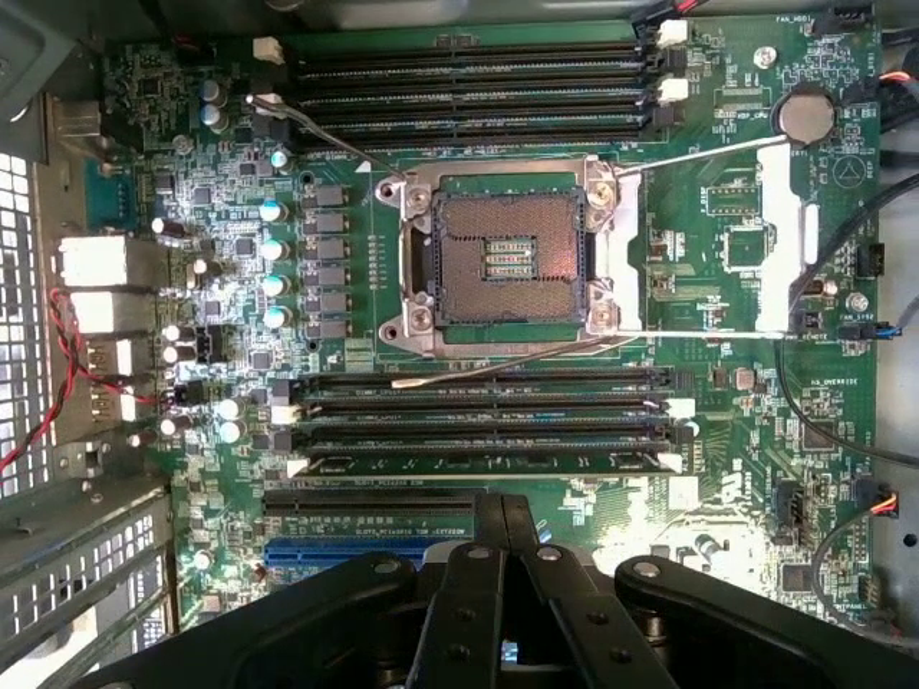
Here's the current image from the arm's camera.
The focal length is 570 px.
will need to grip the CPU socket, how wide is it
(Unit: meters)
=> 0.057
